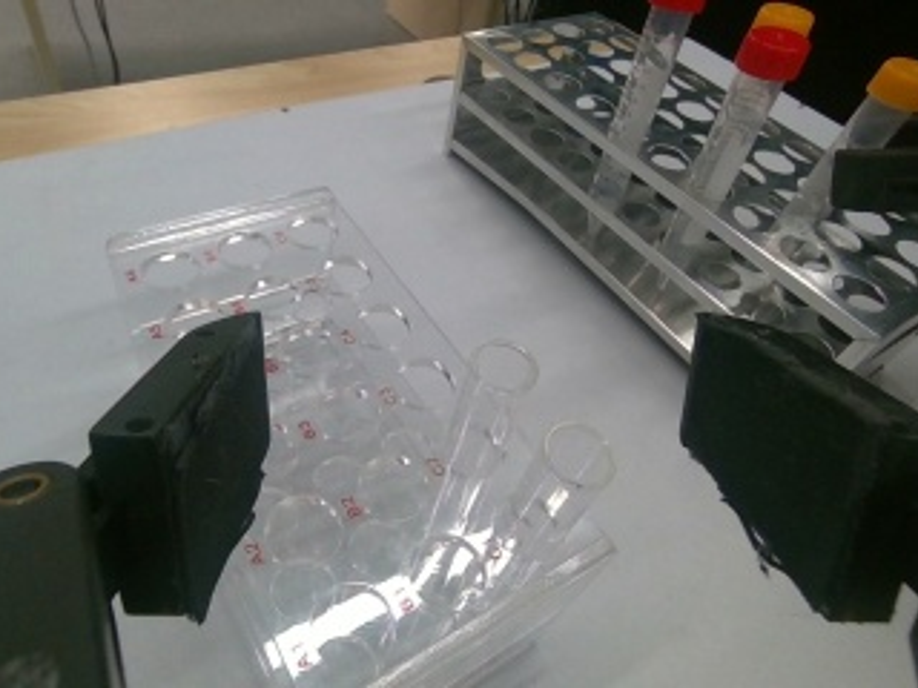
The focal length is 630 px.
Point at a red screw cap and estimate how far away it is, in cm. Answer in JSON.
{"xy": [773, 50], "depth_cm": 20.7}
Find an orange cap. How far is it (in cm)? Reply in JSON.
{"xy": [907, 81], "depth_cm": 22.2}
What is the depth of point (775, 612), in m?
0.216
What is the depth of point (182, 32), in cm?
199.0
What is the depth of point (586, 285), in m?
0.319
